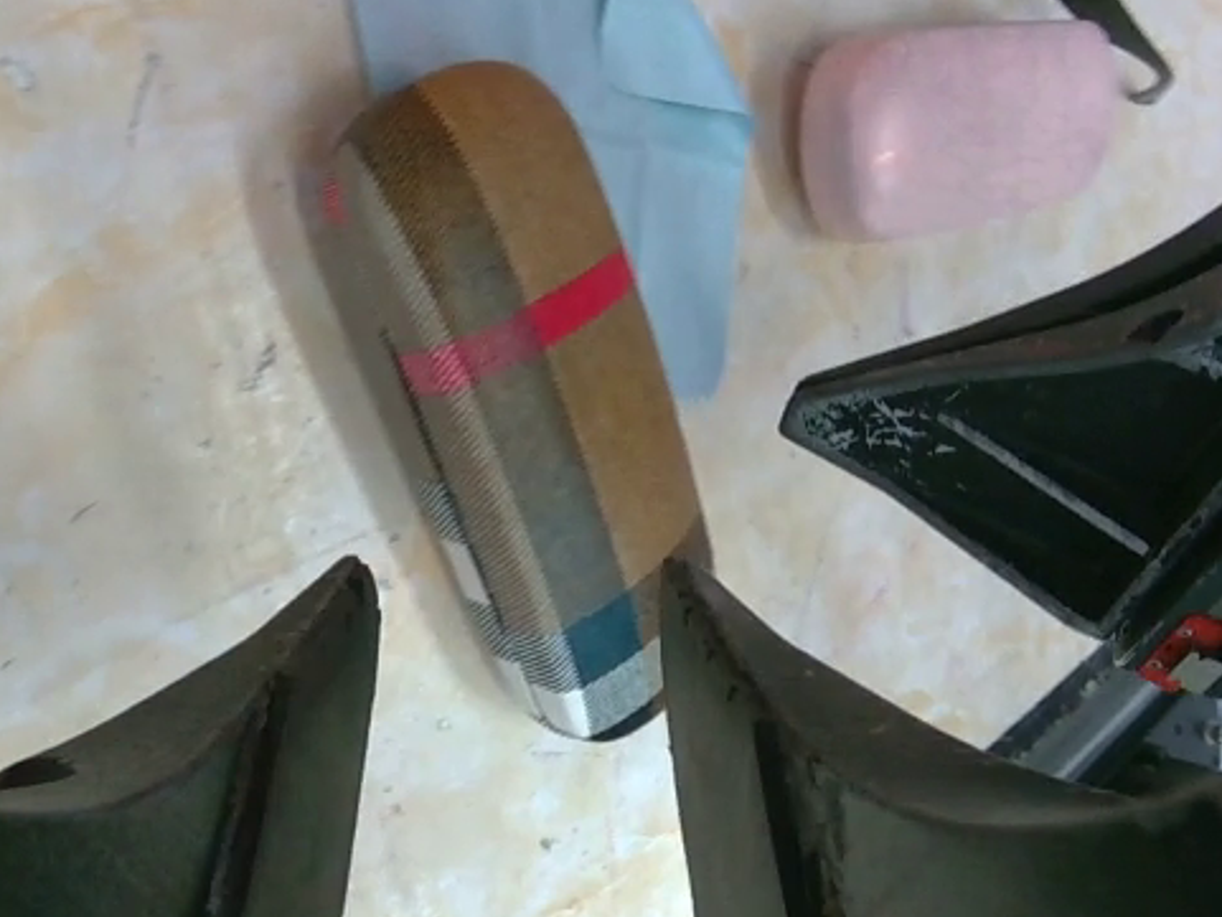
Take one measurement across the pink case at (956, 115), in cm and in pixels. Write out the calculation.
Physical size ~ 6.0 cm
Edges: (953, 27), (962, 230)
Size in pixels = sqrt((962 - 953)**2 + (230 - 27)**2) = 203 px
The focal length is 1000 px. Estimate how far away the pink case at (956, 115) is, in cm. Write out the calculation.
Distance from the camera = focal length * physical size / size in pixels = 1000 * 6.0 / 203 = 29.6 cm
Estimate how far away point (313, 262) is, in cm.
21.4
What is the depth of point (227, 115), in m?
0.200
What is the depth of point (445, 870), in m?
0.247
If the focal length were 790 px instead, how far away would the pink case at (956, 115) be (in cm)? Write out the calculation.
Distance from the camera = focal length * physical size / size in pixels = 790 * 6.0 / 203 = 23.3 cm
